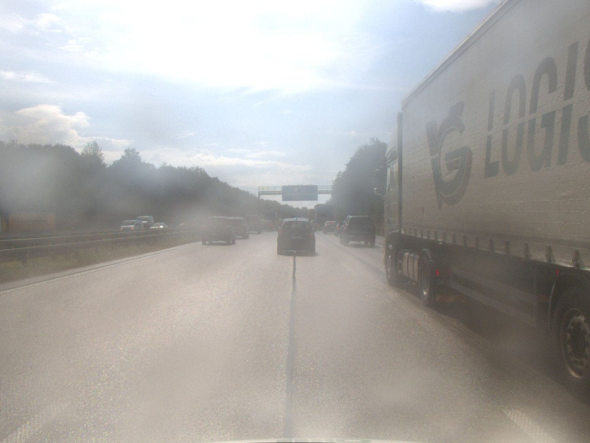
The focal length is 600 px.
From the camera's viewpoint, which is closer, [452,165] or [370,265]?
[452,165]

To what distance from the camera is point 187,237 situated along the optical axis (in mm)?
41441

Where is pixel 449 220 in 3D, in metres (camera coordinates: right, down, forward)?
(2.44, -0.01, 9.40)

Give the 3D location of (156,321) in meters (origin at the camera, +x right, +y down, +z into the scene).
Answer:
(-2.09, 1.43, 8.97)

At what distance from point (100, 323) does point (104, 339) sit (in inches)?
51.2

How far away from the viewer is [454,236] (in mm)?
9241

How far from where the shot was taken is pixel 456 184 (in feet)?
29.7

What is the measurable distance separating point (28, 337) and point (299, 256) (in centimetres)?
1876

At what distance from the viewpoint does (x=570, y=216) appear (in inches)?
211

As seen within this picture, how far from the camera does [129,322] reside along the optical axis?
8.91 metres

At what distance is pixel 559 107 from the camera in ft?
18.5

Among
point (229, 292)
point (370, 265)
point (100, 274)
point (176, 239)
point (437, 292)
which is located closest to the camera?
point (437, 292)

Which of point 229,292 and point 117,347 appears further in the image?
point 229,292

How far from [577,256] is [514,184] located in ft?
5.17

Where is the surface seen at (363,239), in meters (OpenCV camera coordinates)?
(4.09, 1.00, 35.55)

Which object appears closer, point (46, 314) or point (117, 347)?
point (117, 347)

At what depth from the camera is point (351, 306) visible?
10841mm

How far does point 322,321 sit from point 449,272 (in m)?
2.52

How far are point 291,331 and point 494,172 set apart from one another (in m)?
3.41

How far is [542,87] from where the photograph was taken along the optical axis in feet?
19.1

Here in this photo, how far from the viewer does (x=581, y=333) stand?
5.31 meters

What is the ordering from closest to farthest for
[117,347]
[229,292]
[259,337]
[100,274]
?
1. [117,347]
2. [259,337]
3. [229,292]
4. [100,274]

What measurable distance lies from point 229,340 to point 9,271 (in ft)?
32.0
